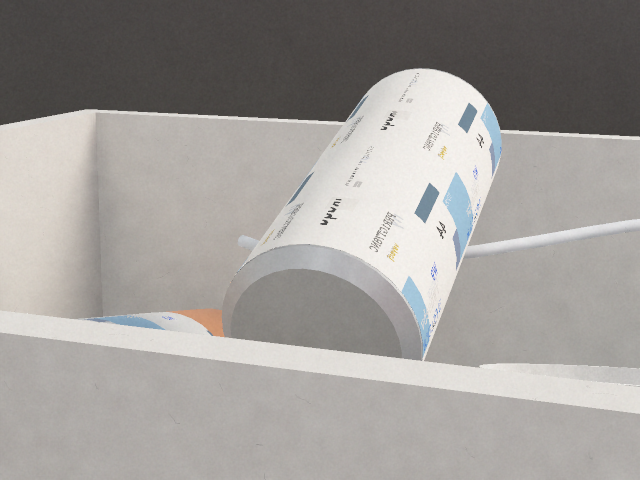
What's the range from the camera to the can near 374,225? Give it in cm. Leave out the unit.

27.6

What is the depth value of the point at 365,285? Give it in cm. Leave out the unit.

26.1

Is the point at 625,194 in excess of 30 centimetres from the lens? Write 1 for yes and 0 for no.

1

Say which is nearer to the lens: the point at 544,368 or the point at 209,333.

point at 544,368

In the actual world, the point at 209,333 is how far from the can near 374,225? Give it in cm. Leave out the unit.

16.2

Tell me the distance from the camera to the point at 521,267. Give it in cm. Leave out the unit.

44.2

